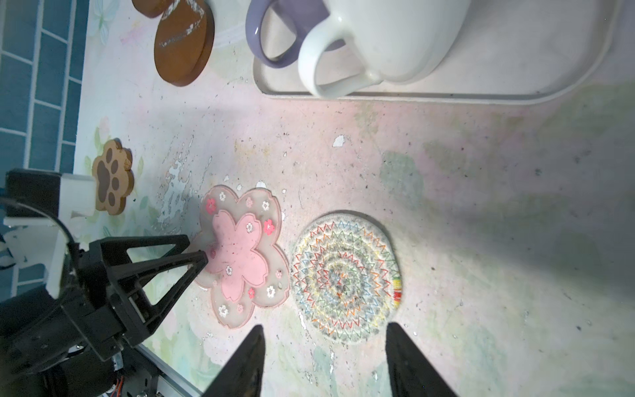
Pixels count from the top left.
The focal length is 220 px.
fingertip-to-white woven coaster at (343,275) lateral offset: 2.0 centimetres to the right
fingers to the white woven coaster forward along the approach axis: 8.9 centimetres
